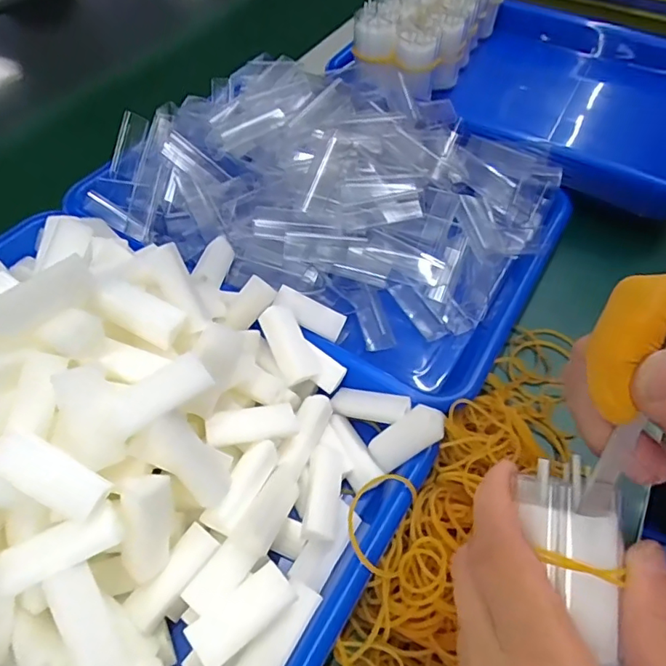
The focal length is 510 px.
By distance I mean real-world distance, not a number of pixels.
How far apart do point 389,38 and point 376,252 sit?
0.731 ft

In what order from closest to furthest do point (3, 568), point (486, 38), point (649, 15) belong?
point (3, 568)
point (486, 38)
point (649, 15)

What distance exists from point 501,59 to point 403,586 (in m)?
0.586

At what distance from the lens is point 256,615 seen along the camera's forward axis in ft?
0.718

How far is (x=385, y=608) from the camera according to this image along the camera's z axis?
0.234m

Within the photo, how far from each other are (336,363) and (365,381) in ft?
0.069

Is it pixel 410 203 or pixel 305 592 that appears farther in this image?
pixel 410 203

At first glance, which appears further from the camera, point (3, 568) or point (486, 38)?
point (486, 38)

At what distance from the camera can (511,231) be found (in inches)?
15.25

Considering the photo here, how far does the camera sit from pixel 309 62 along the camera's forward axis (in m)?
0.665

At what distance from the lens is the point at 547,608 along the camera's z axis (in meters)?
0.154

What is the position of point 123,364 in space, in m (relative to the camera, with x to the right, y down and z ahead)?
(-0.096, 0.014, 0.235)

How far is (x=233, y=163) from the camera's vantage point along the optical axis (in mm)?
385

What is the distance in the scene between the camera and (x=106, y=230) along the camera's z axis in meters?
0.359

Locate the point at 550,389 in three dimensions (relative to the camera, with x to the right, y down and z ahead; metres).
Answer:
(0.143, 0.037, 0.336)

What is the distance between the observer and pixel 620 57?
0.554m

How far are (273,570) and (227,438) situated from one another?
0.064m

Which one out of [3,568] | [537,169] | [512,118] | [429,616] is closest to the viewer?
[3,568]

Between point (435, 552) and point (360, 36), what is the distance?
431 millimetres

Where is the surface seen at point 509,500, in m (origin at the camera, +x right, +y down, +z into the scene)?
(0.064, 0.061, 0.187)

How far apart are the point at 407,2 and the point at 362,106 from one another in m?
0.170

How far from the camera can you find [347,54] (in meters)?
0.468

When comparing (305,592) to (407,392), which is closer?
(305,592)
